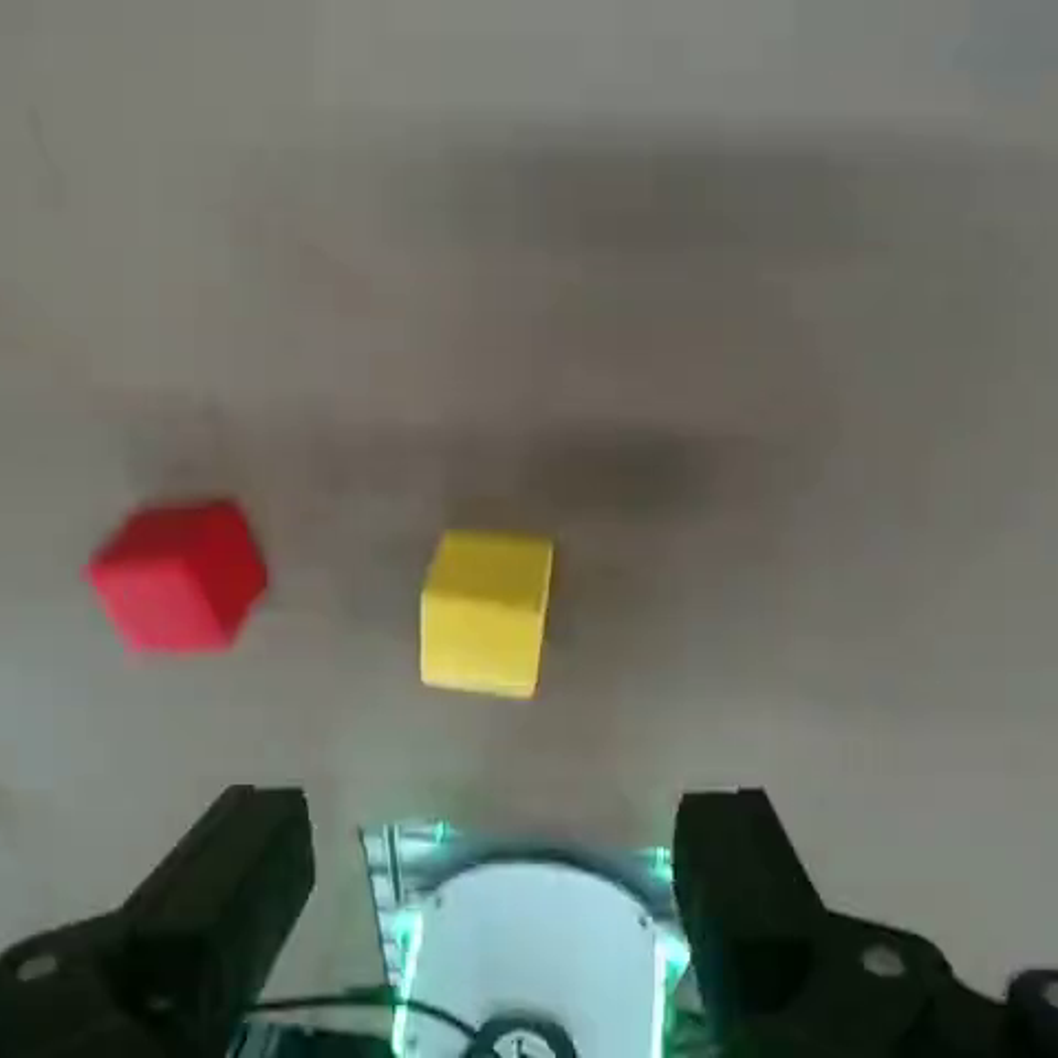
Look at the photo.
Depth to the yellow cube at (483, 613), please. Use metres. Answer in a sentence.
From where the picture was taken, the yellow cube at (483, 613) is about 0.338 m away.
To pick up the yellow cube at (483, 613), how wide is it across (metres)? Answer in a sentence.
The width of the yellow cube at (483, 613) is 0.052 m.
